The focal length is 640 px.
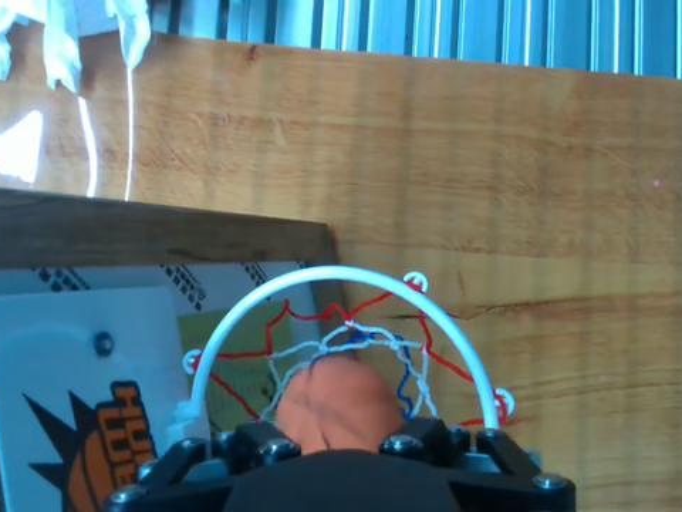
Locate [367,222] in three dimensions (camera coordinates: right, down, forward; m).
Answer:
(0.022, -0.028, 0.533)

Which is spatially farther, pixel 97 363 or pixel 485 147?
pixel 485 147

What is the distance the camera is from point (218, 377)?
33.0cm

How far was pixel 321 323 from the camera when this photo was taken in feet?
1.615

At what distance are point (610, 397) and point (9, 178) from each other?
1.704ft

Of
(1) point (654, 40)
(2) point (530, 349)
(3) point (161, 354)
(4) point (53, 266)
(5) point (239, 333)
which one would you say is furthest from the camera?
(1) point (654, 40)

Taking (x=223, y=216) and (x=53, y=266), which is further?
(x=223, y=216)

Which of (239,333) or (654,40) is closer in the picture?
(239,333)

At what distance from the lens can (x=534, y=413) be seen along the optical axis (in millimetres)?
528

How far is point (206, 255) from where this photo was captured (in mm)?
363

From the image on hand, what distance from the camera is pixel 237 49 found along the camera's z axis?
54.0 cm

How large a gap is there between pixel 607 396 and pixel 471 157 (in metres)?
0.229

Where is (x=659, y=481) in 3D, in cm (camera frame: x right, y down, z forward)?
(26.3, 18.6, 52.9)

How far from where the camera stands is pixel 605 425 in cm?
53.1

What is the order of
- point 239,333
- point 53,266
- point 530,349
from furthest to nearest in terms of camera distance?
point 530,349
point 239,333
point 53,266

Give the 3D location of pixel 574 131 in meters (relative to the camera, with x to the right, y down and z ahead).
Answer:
(0.202, -0.107, 0.552)

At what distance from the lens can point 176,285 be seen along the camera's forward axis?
0.338 m

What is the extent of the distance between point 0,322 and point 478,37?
459mm

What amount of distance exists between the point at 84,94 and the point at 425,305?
0.378 m

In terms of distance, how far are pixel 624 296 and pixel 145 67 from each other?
0.444 m

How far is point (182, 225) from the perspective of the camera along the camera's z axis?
1.120 ft

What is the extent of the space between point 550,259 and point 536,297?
0.115ft

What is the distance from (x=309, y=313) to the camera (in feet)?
1.520
